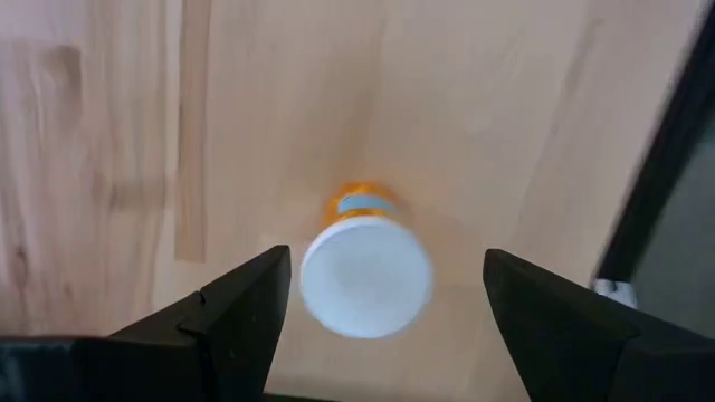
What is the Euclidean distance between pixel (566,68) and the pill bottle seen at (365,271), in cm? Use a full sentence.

Going straight from pixel (566,68) to the pill bottle seen at (365,271) covers 13.8 cm.

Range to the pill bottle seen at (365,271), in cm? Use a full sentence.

The pill bottle seen at (365,271) sits 12.5 cm from the camera.

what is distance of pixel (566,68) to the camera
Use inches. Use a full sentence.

Measured from the camera, pixel (566,68) is 6.7 in away.

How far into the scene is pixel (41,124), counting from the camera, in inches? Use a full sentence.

Pixel (41,124) lies at roughly 6.7 in from the camera.

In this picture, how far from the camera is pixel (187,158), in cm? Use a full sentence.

The z-distance from the camera to pixel (187,158) is 17.7 cm.

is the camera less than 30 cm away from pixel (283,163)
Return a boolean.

true

